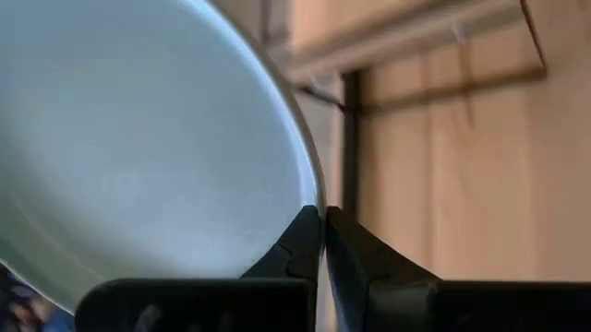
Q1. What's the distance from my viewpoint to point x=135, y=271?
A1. 16.4 cm.

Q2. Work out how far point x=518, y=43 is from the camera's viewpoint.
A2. 29.8 cm.

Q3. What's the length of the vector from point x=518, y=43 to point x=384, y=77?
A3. 14.9 cm.

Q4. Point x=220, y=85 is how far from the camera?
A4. 10.8 cm.

